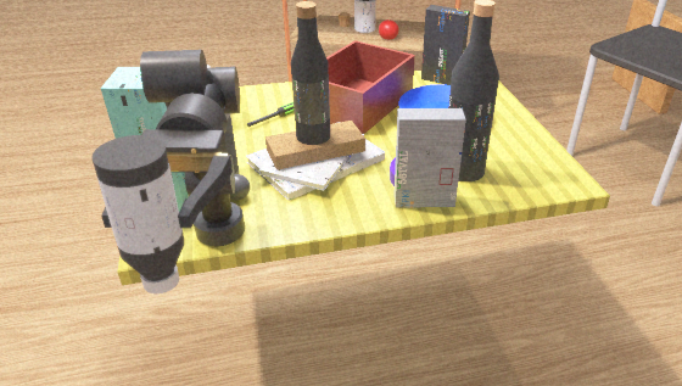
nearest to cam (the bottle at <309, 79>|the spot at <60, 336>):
bottle at <309, 79>
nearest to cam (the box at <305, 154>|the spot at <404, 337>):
box at <305, 154>
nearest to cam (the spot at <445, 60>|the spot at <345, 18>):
spot at <445, 60>
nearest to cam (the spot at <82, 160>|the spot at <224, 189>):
spot at <224, 189>
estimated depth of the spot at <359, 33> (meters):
2.13
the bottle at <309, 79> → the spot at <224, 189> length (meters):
0.23
